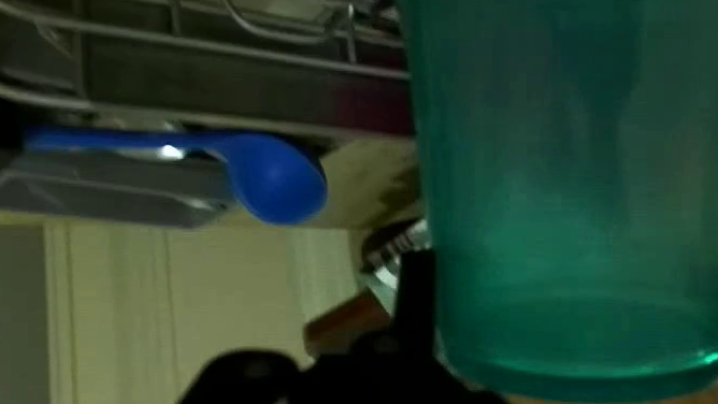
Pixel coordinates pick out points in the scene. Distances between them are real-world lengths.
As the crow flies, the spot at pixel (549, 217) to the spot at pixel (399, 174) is 65.5 cm.
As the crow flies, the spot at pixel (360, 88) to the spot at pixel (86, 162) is 27.8 cm.
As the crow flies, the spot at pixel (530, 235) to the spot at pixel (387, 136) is 27.3 cm.
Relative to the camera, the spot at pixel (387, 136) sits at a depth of 40.5 cm.
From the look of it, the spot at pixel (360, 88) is 40.6 cm from the camera.
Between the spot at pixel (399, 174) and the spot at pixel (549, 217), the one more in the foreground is the spot at pixel (549, 217).
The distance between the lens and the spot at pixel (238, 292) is 199.4 cm.
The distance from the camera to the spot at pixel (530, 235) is 13.5 cm.
